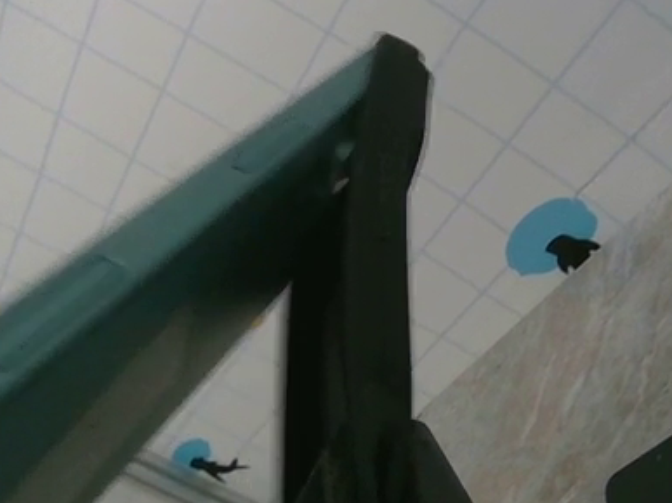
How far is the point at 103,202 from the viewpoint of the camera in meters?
0.651

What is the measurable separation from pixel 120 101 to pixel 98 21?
69 mm

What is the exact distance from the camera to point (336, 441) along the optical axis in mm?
86

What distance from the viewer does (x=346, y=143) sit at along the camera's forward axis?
0.387 ft

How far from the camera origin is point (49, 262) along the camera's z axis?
715 mm

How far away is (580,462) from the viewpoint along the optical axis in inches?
17.02

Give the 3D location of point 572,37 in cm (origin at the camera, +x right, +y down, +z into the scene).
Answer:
(16.8, -15.2, 46.7)

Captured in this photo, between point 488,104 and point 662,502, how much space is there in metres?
0.298

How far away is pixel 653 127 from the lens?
0.493m

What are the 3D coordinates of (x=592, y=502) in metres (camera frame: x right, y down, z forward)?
(0.153, 0.149, 0.404)

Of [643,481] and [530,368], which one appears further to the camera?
[530,368]

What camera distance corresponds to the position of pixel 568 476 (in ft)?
1.433

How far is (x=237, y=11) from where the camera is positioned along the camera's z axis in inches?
20.05

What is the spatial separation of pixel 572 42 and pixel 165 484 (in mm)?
710

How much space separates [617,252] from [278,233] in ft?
1.508

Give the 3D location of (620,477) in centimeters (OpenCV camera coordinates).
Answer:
(15.9, 12.6, 37.7)

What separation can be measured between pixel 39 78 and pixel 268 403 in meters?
0.416

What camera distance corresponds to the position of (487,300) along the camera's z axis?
2.059 ft

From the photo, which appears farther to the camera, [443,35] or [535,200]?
[535,200]

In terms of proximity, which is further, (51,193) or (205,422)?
(205,422)

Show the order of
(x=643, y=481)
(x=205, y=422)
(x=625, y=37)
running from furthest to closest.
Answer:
(x=205, y=422)
(x=625, y=37)
(x=643, y=481)

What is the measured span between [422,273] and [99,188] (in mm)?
310

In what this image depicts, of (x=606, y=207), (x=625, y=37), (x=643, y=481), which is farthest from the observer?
(x=606, y=207)
